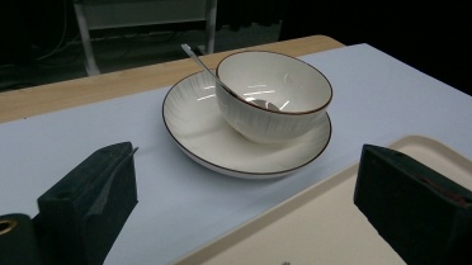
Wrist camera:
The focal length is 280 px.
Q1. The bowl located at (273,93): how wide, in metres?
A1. Probably around 0.109m.

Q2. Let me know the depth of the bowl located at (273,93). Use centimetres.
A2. It's 31.7cm away.

